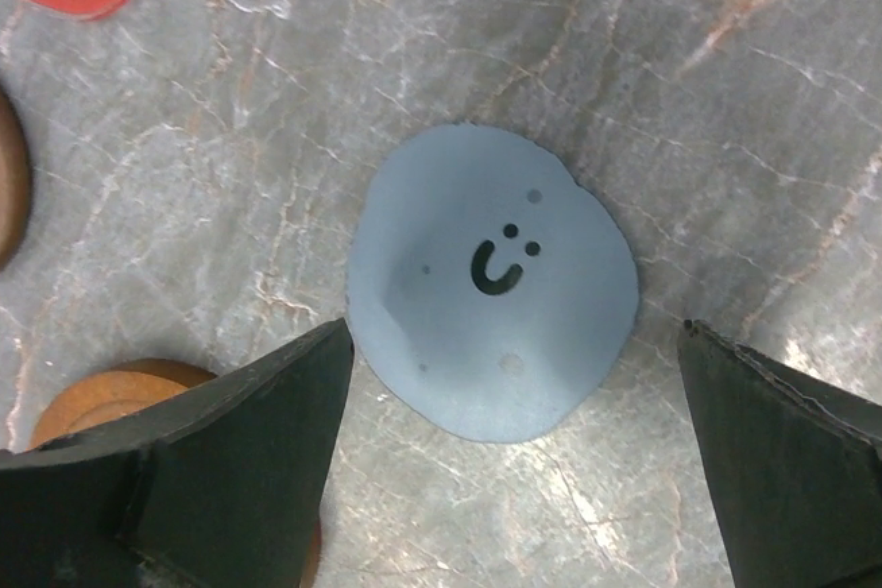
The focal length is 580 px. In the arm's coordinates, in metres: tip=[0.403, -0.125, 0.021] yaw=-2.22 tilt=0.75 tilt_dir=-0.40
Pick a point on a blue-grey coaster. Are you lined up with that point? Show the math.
Blue-grey coaster: at (491, 271)
Where the gripper would land if lowered vertically: (523, 320)
Offset right in the image ≈ -0.009 m
Offset up in the image ≈ 0.013 m
Image right, in the arm's axes = (cos(yaw), sin(yaw)) = (cos(-2.22), sin(-2.22)) = (-0.605, -0.797)
Image up, in the arm's axes = (-sin(yaw), cos(yaw)) = (0.797, -0.605)
Move = offset right × image right + offset up × image up = -0.009 × (-0.605, -0.797) + 0.013 × (0.797, -0.605) = (0.016, -0.001) m
Goal = tip + move = (0.403, -0.125) + (0.016, -0.001) = (0.419, -0.126) m
Length of the move = √(0.016² + (-0.001)²) = 0.016 m
Lined up (within 0.02 m)? 0.016 < 0.02, so yes
